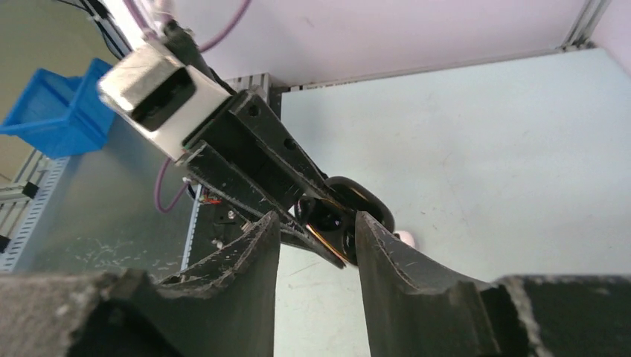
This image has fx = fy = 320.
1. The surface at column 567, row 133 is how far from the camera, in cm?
57.6 cm
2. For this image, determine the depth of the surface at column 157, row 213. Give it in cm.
60.6 cm
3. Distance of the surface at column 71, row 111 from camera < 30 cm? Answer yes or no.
no
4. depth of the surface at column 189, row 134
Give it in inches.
8.4 in
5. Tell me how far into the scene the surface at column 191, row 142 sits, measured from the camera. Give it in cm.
20.7 cm
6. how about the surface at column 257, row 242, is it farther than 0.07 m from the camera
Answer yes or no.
yes
